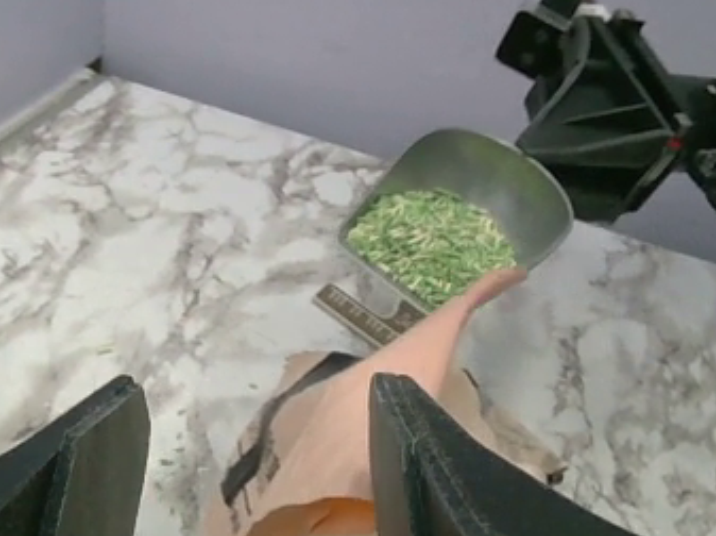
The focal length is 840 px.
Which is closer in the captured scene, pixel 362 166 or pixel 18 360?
pixel 18 360

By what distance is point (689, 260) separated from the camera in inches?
29.44

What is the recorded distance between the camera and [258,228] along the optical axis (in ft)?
2.234

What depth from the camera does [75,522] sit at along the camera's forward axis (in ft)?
0.308

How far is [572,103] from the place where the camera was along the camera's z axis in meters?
0.452

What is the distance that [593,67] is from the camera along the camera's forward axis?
0.464m

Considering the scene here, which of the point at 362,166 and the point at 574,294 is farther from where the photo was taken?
the point at 362,166

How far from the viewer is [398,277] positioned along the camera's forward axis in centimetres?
33.0

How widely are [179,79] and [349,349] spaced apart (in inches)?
17.01

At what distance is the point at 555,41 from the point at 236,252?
0.922ft

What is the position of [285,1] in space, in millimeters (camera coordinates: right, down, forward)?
(-70, -253, 794)

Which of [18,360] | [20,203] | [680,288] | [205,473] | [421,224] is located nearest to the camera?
[421,224]

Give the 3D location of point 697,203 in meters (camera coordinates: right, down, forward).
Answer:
(0.301, -0.057, 0.763)

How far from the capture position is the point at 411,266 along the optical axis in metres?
0.336

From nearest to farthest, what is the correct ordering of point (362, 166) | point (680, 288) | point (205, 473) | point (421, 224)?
point (421, 224), point (205, 473), point (680, 288), point (362, 166)

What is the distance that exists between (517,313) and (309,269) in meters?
0.164

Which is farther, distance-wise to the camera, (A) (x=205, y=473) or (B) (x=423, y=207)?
(A) (x=205, y=473)

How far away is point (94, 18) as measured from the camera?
0.861 meters

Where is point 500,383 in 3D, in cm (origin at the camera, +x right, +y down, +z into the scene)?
(9.8, 8.1, 58.7)

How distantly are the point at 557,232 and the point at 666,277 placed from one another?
0.382m

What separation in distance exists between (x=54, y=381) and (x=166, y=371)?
0.072m

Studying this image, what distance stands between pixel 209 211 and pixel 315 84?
0.214 meters

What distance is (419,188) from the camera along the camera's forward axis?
379 millimetres
